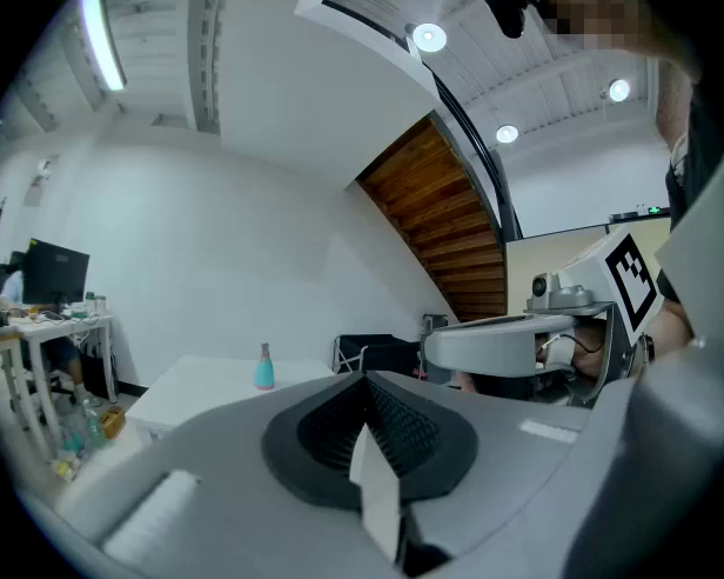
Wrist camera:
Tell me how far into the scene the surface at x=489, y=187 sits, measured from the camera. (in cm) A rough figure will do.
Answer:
211
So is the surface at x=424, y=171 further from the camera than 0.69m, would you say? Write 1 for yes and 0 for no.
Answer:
1
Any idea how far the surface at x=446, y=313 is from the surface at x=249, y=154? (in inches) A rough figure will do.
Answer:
136
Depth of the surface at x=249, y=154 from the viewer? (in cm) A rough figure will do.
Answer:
130
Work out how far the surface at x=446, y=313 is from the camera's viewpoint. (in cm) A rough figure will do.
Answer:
285
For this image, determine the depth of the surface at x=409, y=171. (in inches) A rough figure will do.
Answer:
62
